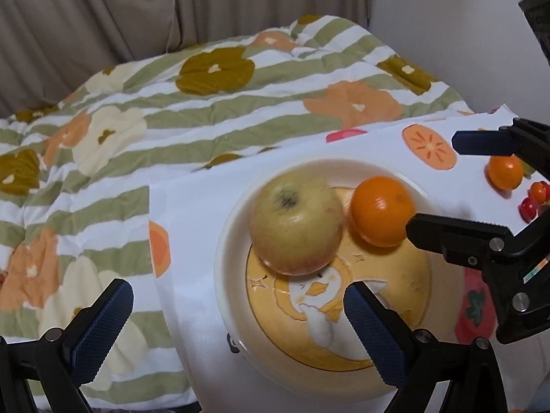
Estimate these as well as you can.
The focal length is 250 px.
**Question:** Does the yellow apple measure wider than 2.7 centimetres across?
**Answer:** yes

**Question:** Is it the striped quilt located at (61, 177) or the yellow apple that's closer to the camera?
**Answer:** the yellow apple

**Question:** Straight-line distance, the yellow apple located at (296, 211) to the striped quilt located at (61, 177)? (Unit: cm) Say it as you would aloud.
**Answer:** sixty-nine centimetres

